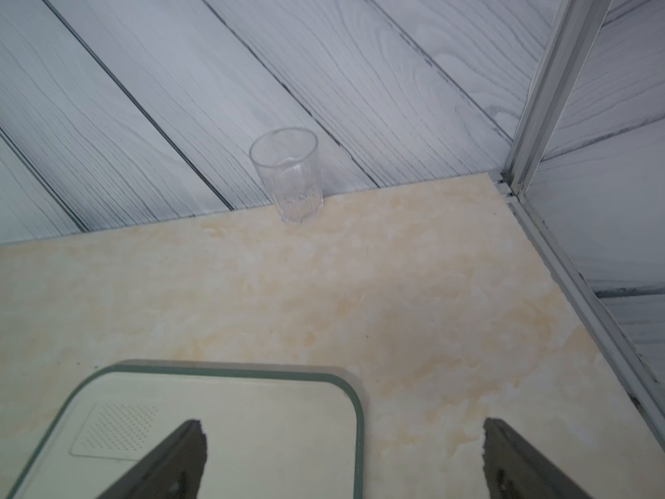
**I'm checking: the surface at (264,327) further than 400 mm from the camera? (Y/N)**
N.

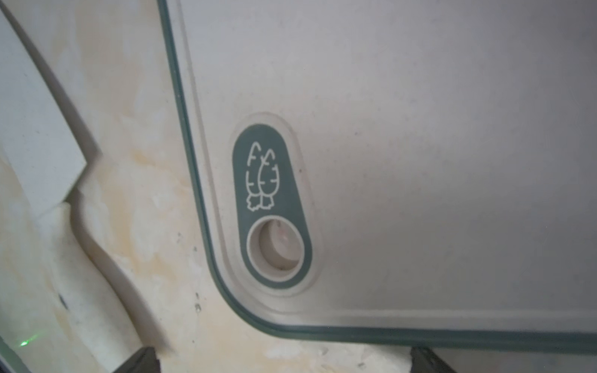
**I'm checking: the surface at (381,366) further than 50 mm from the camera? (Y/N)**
Y.

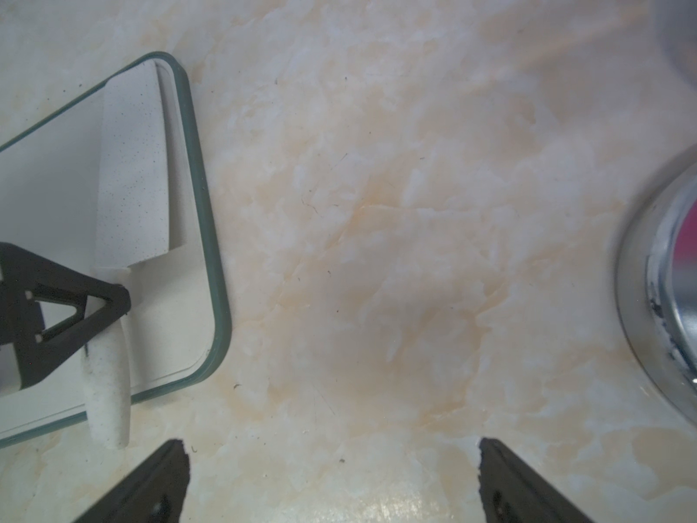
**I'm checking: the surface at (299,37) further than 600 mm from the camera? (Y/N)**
N.

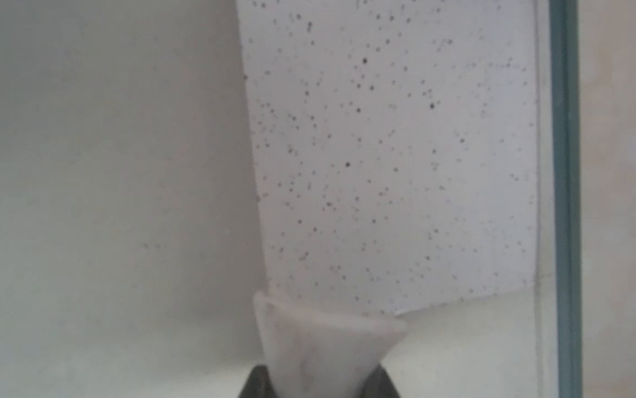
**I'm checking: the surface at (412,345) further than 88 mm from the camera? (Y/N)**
Y.

